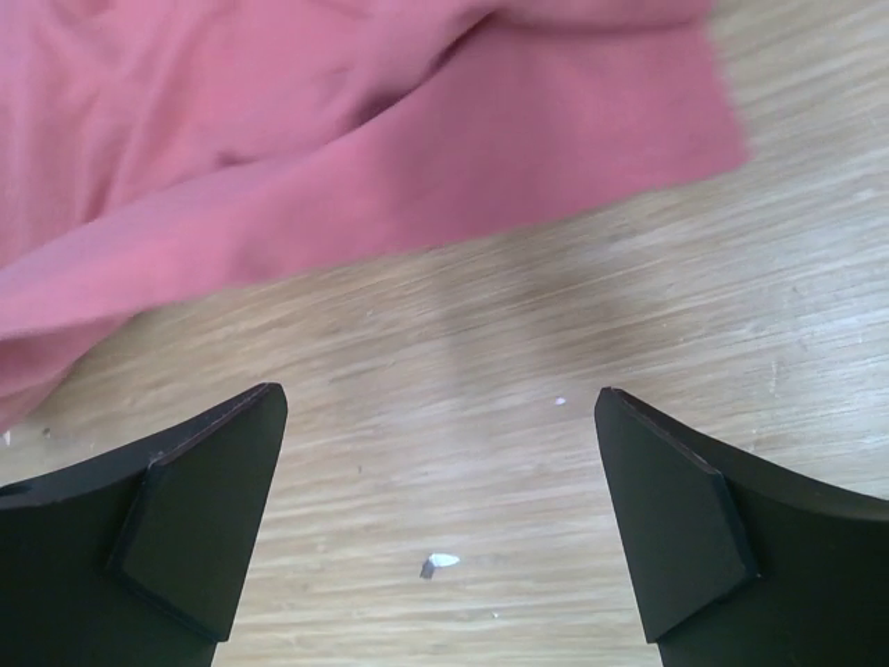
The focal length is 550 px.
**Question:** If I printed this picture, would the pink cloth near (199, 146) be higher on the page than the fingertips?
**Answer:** Yes.

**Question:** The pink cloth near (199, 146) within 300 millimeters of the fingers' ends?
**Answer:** Yes.

